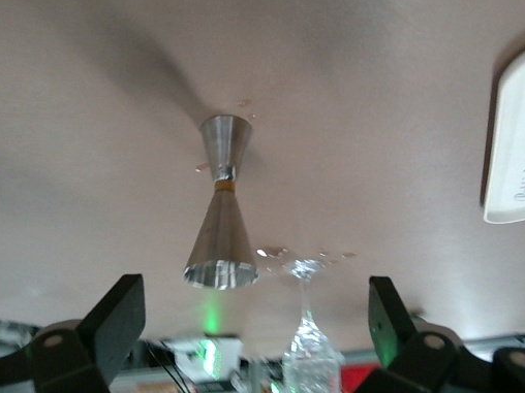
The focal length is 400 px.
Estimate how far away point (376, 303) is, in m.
0.137
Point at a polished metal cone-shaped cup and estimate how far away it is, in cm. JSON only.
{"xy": [221, 263], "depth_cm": 23.5}
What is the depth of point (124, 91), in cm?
26.9
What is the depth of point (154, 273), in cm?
61.5
